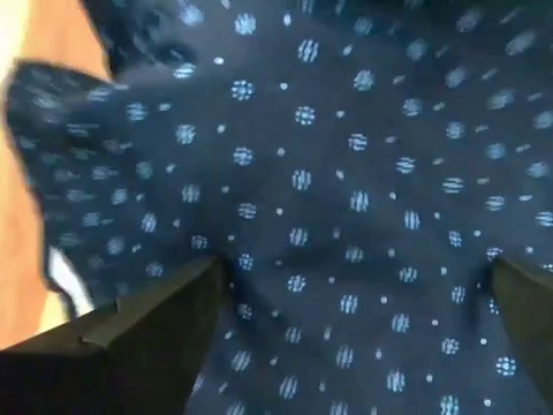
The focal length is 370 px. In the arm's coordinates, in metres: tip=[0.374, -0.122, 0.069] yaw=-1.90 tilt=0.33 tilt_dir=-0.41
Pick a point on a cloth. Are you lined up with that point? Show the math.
Cloth: at (360, 143)
Spot straight below the gripper: (355, 272)
Gap right in the image ~ 0.001 m
Gap up in the image ~ 0.040 m
Image right, in the arm's axes = (cos(yaw), sin(yaw)) = (cos(-1.90), sin(-1.90)) = (-0.323, -0.946)
Image up, in the arm's axes = (-sin(yaw), cos(yaw)) = (0.946, -0.323)
Move = gap right * image right + gap up * image up = 0.001 * (-0.323, -0.946) + 0.040 * (0.946, -0.323) = (0.038, -0.014) m
Goal = tip + move = (0.374, -0.122) + (0.038, -0.014) = (0.412, -0.136) m
Distance to move = sqrt(0.038**2 + (-0.014)**2) = 0.040 m
Lined up (within 0.02 m)? 0.040 >= 0.02, so no
